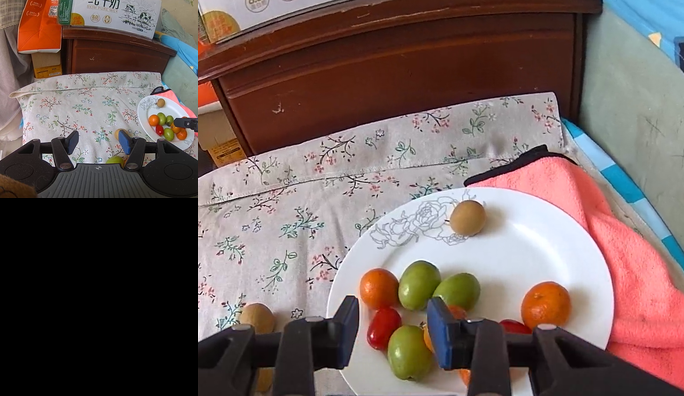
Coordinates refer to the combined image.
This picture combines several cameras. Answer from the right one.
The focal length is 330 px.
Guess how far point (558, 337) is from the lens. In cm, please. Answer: 8.2 centimeters
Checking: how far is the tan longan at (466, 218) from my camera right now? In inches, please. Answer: 10.2 inches
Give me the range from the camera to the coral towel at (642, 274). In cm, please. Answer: 21.2 centimeters
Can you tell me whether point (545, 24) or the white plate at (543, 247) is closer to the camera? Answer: the white plate at (543, 247)
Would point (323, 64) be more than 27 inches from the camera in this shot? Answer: nope
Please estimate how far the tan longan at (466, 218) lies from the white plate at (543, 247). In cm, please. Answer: 6.4 centimeters
